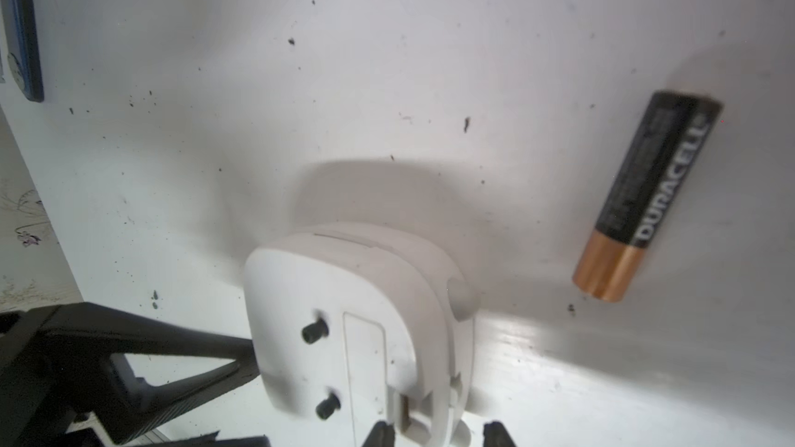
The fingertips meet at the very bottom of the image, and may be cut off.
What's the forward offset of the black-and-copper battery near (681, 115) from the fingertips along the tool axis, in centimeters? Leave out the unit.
0.9

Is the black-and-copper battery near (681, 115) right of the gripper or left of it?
right

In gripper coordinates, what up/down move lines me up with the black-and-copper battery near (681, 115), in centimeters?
up: 8.4

